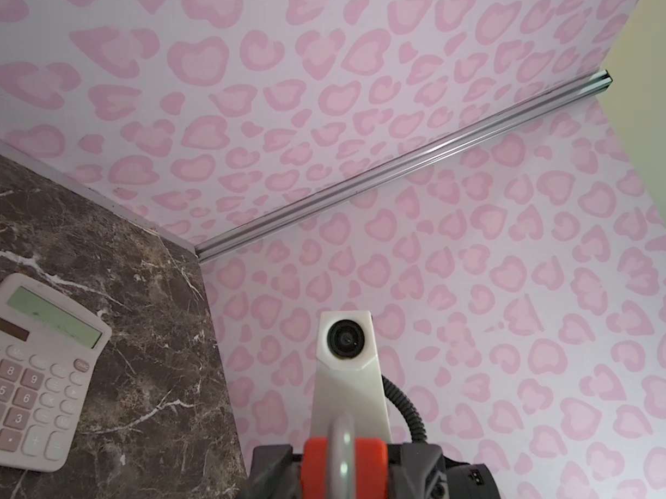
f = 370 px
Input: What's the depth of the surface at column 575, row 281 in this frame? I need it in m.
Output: ~0.719 metres
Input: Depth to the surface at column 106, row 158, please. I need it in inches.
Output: ~21.6 inches
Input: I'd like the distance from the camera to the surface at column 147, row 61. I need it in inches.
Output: ~17.7 inches
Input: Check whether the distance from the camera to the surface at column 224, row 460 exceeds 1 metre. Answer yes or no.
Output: no
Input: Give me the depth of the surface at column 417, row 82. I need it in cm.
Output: ~63.9 centimetres
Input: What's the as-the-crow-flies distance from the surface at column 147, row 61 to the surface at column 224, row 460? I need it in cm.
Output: ~57.3 centimetres
